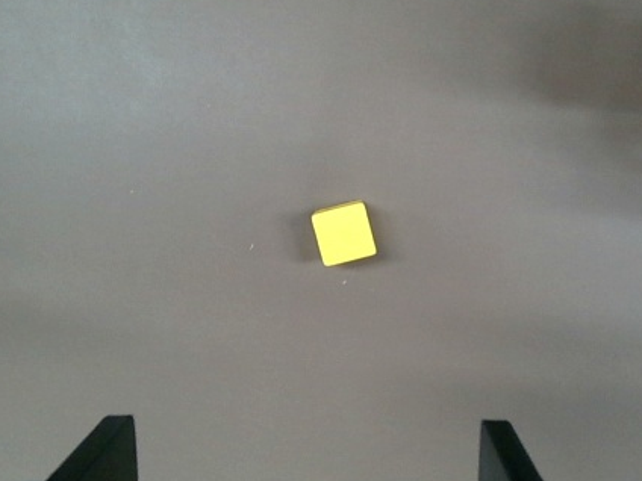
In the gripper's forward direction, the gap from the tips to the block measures 37.8 centimetres.
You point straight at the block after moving 0.6 centimetres right and 0.8 centimetres up.
